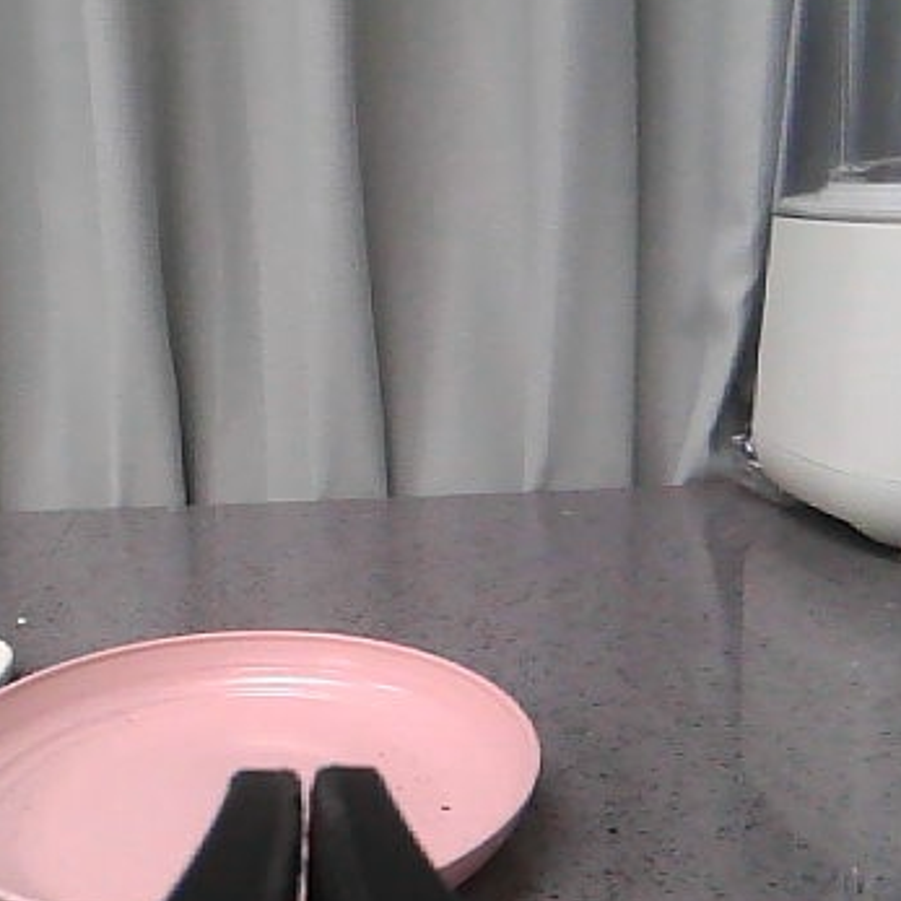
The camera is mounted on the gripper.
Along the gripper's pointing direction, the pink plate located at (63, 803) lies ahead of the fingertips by 26.6 cm.
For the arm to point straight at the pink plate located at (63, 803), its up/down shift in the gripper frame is 16.1 cm down.
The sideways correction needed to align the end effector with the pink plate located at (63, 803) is 7.7 cm left.
